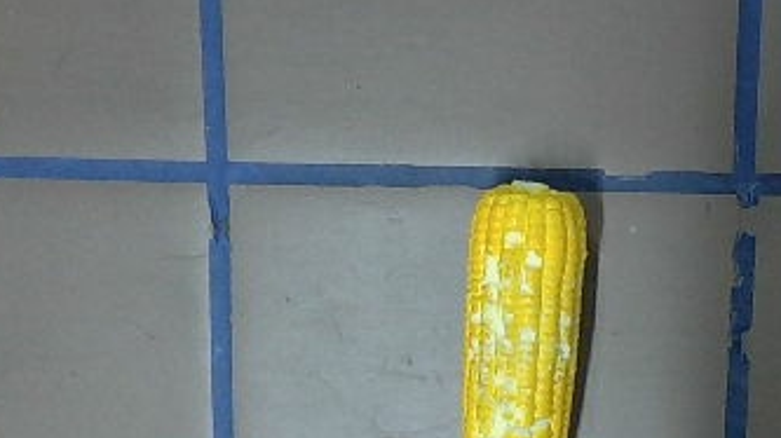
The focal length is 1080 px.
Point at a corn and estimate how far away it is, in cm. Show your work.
Position in the image: (526, 247)
Endpoints: (462, 382), (572, 391)
Size in the image = sqrt((572 - 462)**2 + (391 - 382)**2) = 110 px
True size ~ 4.7 cm
Depth = focal length * true size / size in the image = 1080 * 4.7 / 110 = 46.1 cm
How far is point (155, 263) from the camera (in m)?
0.507
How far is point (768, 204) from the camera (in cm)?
48.5
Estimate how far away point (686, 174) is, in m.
0.485
